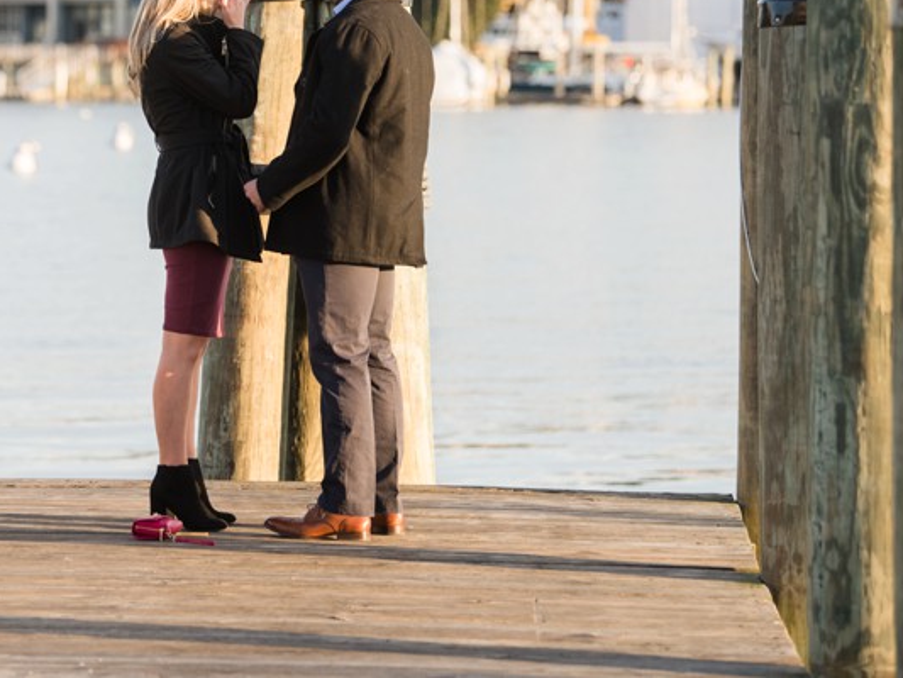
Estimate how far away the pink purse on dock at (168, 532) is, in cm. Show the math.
Edge pixels: (129, 533), (214, 539)
Physical span ≈ 27.2 cm
Span in pixels = √((214 − 129)² + (539 − 533)²) = 85 px
Focal length ≈ 4670 px
Distance = focal length × physical span / span in pixels = 4670 × 27.2 / 85 = 1494.4 cm
